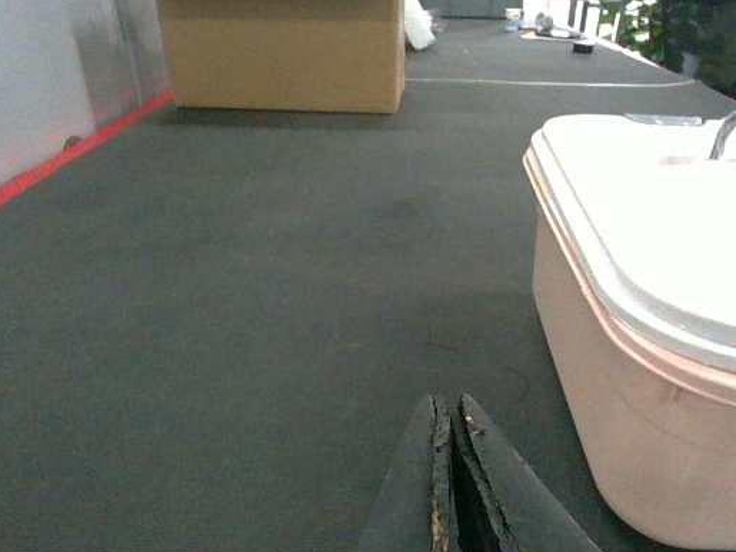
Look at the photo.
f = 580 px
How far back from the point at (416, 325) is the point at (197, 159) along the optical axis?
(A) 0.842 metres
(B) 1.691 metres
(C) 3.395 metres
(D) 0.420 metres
D
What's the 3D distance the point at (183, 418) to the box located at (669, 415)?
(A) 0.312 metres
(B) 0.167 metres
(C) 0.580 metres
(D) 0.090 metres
A
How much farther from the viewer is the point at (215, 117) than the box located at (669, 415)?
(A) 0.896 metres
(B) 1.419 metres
A
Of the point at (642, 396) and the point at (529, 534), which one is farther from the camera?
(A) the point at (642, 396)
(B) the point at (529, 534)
A
